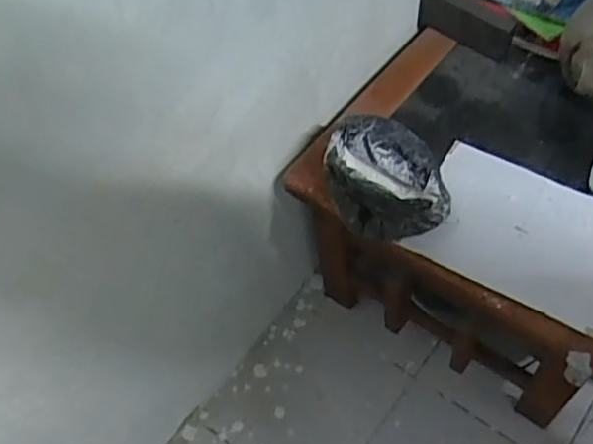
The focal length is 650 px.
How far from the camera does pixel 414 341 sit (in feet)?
3.642

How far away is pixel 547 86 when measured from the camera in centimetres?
97.2

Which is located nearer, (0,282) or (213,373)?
(0,282)

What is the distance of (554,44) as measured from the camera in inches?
38.75

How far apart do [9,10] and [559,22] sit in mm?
798

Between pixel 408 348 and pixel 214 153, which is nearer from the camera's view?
pixel 214 153

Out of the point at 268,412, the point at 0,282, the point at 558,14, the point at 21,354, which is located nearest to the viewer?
the point at 0,282

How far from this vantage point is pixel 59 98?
22.68 inches

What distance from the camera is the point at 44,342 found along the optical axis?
72.4 centimetres

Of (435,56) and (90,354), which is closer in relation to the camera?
(90,354)

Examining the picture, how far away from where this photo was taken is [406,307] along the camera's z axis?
101.8 centimetres

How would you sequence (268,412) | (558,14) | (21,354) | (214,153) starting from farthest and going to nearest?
(268,412) > (558,14) > (214,153) > (21,354)

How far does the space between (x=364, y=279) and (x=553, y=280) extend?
0.994 ft

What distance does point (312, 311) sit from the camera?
1.181 m

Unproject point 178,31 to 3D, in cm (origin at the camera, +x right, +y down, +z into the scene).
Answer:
(-10.8, -17.7, 63.1)

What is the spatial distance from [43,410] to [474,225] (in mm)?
569

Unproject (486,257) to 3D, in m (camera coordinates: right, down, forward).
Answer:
(0.246, 0.046, 0.815)

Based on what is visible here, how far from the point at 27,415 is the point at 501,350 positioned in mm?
651

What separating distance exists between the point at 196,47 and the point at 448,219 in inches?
14.90

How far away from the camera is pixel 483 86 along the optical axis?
0.971 m

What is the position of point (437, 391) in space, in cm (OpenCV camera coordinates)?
(23.9, 28.8, 107.0)

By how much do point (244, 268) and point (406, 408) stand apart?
36.7 cm

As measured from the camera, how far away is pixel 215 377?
43.95 inches
